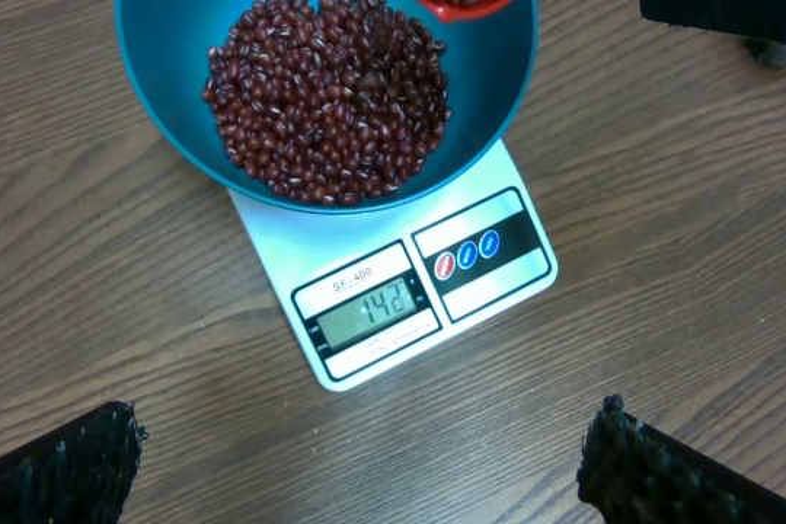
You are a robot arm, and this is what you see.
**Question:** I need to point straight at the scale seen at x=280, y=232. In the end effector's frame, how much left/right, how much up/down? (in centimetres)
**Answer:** It's 4.8 centimetres left and 2.5 centimetres down.

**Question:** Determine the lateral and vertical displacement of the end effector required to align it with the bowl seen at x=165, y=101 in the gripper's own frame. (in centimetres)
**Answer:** Move 8.4 centimetres left and 4.7 centimetres up.

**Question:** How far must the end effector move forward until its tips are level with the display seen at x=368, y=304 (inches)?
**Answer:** The display seen at x=368, y=304 is 6.0 inches ahead.

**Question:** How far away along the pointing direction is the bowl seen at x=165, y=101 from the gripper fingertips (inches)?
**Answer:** Roughly 5.2 inches ahead of the tips.

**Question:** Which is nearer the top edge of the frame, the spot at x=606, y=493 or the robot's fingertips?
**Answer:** The robot's fingertips are nearer the top of the frame than the spot at x=606, y=493.

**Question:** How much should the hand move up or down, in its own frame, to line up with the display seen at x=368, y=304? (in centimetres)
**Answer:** Move the gripper 6.3 centimetres down.

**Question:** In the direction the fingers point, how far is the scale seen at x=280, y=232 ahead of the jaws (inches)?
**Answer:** Approx. 6.5 inches.

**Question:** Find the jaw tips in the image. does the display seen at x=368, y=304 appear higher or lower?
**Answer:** In the image, the display seen at x=368, y=304 appears higher than the jaw tips.

